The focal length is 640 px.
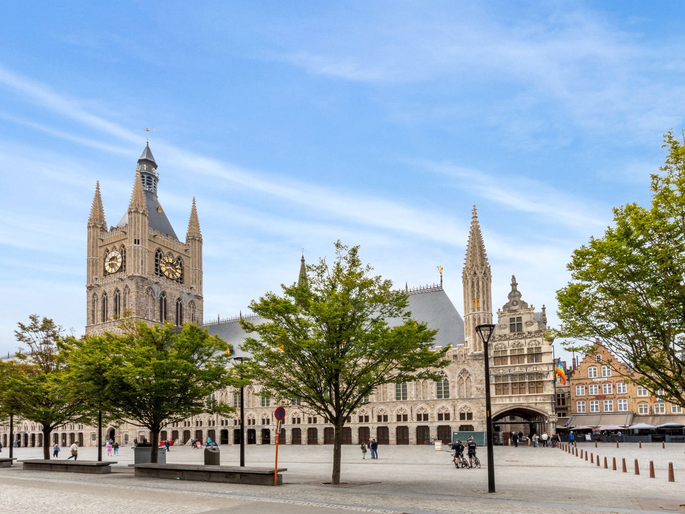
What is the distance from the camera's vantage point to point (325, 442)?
71.1 m

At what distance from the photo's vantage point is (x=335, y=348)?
2206 cm

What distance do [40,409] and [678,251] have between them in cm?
3240

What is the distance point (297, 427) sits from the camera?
73002mm

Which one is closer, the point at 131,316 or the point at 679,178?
the point at 679,178

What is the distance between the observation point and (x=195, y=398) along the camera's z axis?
2934cm

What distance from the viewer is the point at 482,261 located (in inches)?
2447

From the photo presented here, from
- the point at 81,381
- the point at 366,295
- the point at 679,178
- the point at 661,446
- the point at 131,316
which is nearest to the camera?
the point at 679,178

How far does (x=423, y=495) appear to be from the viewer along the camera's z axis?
1800cm

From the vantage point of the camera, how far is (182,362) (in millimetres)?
27327

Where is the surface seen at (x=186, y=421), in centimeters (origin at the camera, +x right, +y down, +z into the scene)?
(-1949, 2052, 7988)

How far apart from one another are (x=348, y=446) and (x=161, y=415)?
35396 millimetres

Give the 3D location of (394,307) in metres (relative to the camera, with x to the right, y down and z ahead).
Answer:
(1.96, 1.93, 24.21)

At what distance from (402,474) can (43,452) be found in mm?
51773

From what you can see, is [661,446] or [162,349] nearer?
[162,349]

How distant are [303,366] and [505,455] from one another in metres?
23.4

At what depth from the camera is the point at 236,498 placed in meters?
17.7

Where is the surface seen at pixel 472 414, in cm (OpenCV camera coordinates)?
(1247, 1505, 6068)

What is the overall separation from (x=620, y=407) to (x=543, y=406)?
586 inches

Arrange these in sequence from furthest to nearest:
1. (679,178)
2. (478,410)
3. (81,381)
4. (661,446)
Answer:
(478,410), (661,446), (81,381), (679,178)

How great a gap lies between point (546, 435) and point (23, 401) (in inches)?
1494

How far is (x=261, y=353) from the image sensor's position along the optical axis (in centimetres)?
2395

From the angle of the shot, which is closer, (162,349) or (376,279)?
(376,279)
